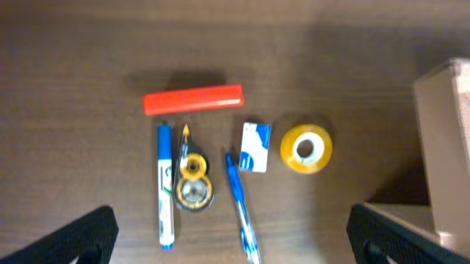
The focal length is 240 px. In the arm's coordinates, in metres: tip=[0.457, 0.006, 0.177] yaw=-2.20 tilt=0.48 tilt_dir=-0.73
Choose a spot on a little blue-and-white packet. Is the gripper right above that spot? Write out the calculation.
Little blue-and-white packet: pixel (255, 147)
Spot straight below the gripper: (226, 164)
Gap right in the image ≈ 0.033 m
Gap up in the image ≈ 0.021 m
Image right, in the arm's axes = (cos(yaw), sin(yaw)) = (cos(-2.20), sin(-2.20)) = (-0.589, -0.808)
Image up, in the arm's axes = (-sin(yaw), cos(yaw)) = (0.808, -0.589)
Move = gap right * image right + gap up * image up = 0.033 * (-0.589, -0.808) + 0.021 * (0.808, -0.589) = (-0.002, -0.039) m
Target = tip + move = (0.457, 0.006) + (-0.002, -0.039) = (0.455, -0.033) m
Distance to move = sqrt((-0.002)^2 + (-0.039)^2) = 0.039 m
Lined up (within 0.02 m)? 0.039 >= 0.02, so no
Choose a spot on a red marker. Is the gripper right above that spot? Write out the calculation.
Red marker: pixel (192, 100)
Spot straight below the gripper: (226, 164)
Gap right in the image ≈ -0.036 m
Gap up in the image ≈ 0.070 m
Image right, in the arm's axes = (cos(yaw), sin(yaw)) = (cos(-2.20), sin(-2.20)) = (-0.589, -0.808)
Image up, in the arm's axes = (-sin(yaw), cos(yaw)) = (0.808, -0.589)
Move = gap right * image right + gap up * image up = -0.036 * (-0.589, -0.808) + 0.070 * (0.808, -0.589) = (0.078, -0.012) m
Target = tip + move = (0.457, 0.006) + (0.078, -0.012) = (0.535, -0.006) m
Distance to move = sqrt(0.078^2 + (-0.012)^2) = 0.079 m
Lined up (within 0.02 m)? 0.079 >= 0.02, so no
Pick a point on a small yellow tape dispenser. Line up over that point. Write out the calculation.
Small yellow tape dispenser: pixel (192, 182)
Spot straight below the gripper: (226, 164)
Gap right in the image ≈ -0.038 m
Gap up in the image ≈ -0.019 m
Image right, in the arm's axes = (cos(yaw), sin(yaw)) = (cos(-2.20), sin(-2.20)) = (-0.589, -0.808)
Image up, in the arm's axes = (-sin(yaw), cos(yaw)) = (0.808, -0.589)
Move = gap right * image right + gap up * image up = -0.038 * (-0.589, -0.808) + (-0.019) * (0.808, -0.589) = (0.007, 0.042) m
Target = tip + move = (0.457, 0.006) + (0.007, 0.042) = (0.464, 0.048) m
Distance to move = sqrt(0.007^2 + 0.042^2) = 0.043 m
Already lined up (within 0.02 m)? 0.043 >= 0.02, so no
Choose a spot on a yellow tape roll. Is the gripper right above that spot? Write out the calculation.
Yellow tape roll: pixel (306, 147)
Spot straight below the gripper: (226, 164)
Gap right in the image ≈ 0.098 m
Gap up in the image ≈ 0.020 m
Image right, in the arm's axes = (cos(yaw), sin(yaw)) = (cos(-2.20), sin(-2.20)) = (-0.589, -0.808)
Image up, in the arm's axes = (-sin(yaw), cos(yaw)) = (0.808, -0.589)
Move = gap right * image right + gap up * image up = 0.098 * (-0.589, -0.808) + 0.020 * (0.808, -0.589) = (-0.042, -0.091) m
Target = tip + move = (0.457, 0.006) + (-0.042, -0.091) = (0.415, -0.085) m
Distance to move = sqrt((-0.042)^2 + (-0.091)^2) = 0.100 m
Lined up (within 0.02 m)? 0.100 >= 0.02, so no
